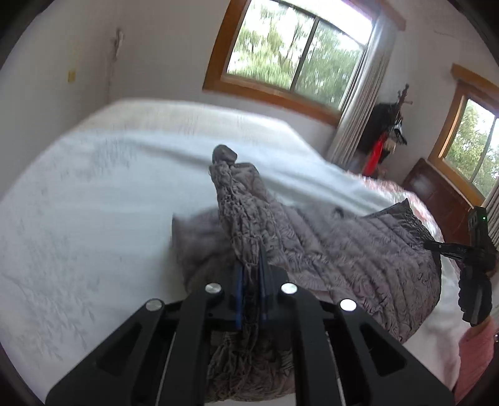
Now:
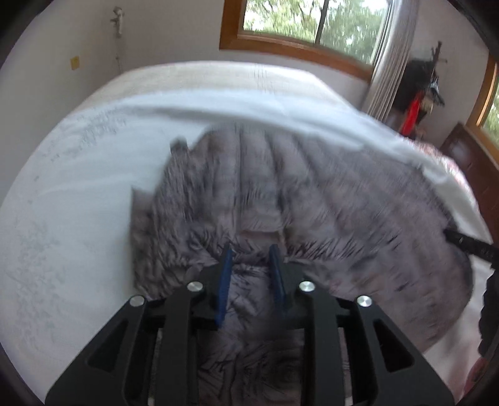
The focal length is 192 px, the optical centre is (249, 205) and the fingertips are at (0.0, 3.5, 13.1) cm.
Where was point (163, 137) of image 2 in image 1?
[176, 178]
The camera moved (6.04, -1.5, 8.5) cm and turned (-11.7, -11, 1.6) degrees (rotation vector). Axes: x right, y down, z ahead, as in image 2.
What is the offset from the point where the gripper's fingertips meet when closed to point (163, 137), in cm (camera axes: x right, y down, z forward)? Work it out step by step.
In image 1: (176, 178)
Lens distortion: too large to triangulate
Estimated depth ≈ 27.3 cm
Right of the camera ≈ -13.8 cm
Down from the camera ≈ -10.9 cm
From the fingertips = (right, down, depth) - fingertips = (-13.8, -10.9, 27.3) - (0.0, 3.5, 13.1) = (-13.8, -14.4, 14.2) cm
Between the fingers? no
